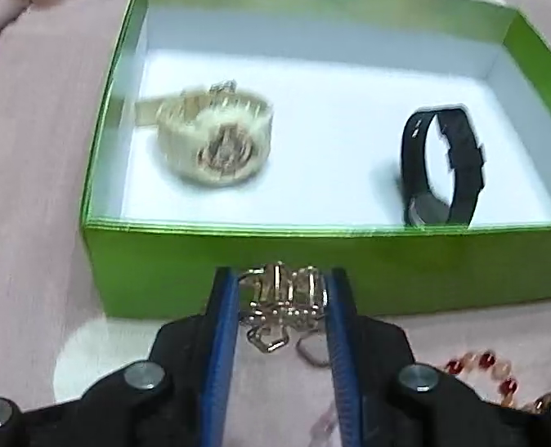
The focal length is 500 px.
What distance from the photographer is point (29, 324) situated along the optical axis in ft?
0.669

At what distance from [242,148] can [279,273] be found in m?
0.132

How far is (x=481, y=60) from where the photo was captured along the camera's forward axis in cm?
35.8

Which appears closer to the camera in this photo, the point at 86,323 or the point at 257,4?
the point at 86,323

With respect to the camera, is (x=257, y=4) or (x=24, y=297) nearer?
(x=24, y=297)

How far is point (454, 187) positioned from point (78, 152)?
0.668ft

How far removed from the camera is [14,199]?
9.48 inches

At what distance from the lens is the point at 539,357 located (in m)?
0.233

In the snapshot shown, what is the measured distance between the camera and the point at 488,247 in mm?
192

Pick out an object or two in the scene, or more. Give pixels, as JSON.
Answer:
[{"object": "gold chain", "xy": [279, 302]}]

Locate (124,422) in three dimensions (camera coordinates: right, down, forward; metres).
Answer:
(-0.023, 0.032, 0.072)

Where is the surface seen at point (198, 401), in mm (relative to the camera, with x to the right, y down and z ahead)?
(-13, 30, 81)

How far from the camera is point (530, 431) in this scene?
7.3 centimetres

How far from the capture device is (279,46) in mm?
335

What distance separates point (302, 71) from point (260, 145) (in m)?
0.111

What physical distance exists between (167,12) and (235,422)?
0.823ft

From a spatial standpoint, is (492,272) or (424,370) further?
(492,272)

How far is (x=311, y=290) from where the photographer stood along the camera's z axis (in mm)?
132
